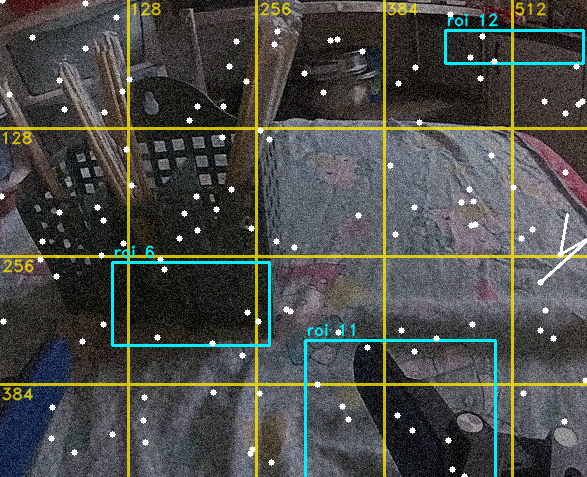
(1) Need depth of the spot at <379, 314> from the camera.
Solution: about 9.7 in
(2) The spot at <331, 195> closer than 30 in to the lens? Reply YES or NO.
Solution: YES
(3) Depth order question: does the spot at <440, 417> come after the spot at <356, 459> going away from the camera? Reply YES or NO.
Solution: NO
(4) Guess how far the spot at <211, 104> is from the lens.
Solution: about 9.6 in
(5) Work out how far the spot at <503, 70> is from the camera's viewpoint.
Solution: about 48.2 in
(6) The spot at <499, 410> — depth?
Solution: about 7.3 in
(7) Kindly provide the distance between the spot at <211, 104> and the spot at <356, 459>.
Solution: about 9.1 in
